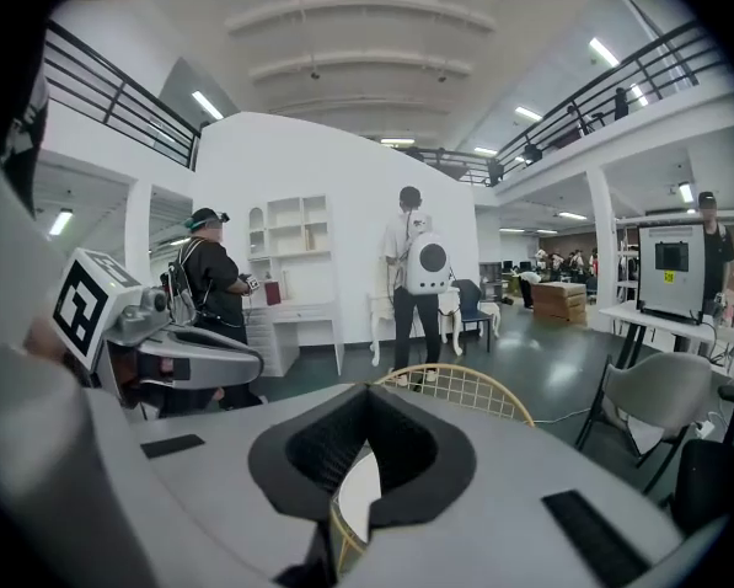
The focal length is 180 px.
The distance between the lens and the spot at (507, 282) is 4105mm.
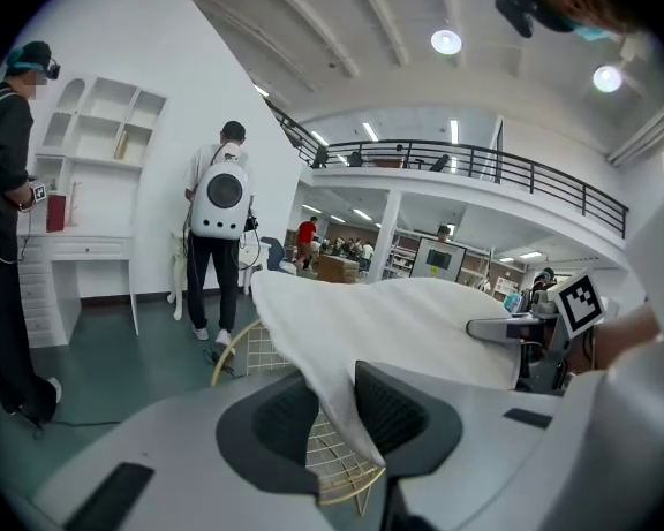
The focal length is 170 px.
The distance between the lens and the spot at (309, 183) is 4003mm.
